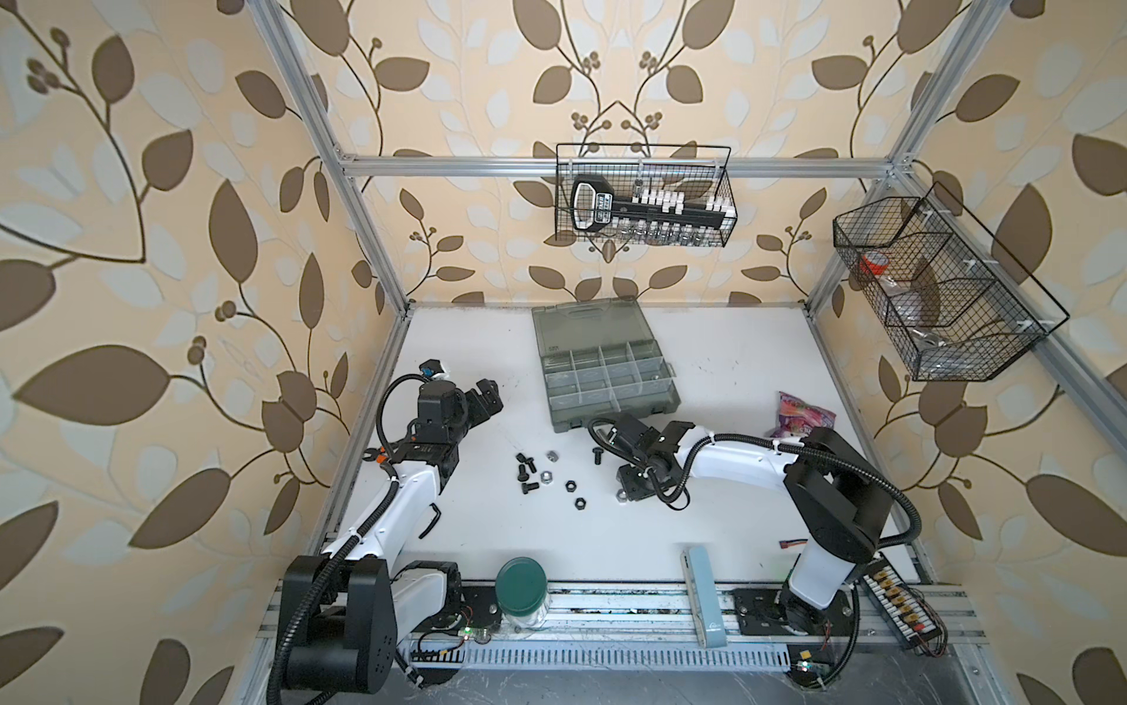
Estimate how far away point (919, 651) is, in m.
0.699
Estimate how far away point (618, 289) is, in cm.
122.2
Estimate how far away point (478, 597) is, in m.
0.769
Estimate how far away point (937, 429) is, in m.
0.842
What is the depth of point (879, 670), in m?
0.701
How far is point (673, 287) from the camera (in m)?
1.216
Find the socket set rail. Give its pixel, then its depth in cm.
(643, 216), 85.8 cm
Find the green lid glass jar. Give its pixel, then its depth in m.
(521, 586), 0.686 m
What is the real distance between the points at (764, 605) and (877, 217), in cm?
83.1
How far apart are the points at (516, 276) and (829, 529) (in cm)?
93.7
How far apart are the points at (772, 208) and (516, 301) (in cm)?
71.1
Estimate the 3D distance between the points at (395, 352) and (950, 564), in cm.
129.7
